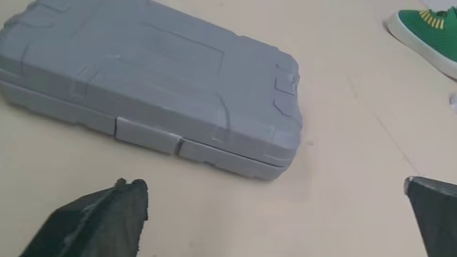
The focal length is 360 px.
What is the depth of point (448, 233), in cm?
7.9
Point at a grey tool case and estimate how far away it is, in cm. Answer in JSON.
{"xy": [101, 57], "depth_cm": 21.4}
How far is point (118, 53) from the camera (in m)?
0.222
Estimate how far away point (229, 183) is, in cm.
23.7
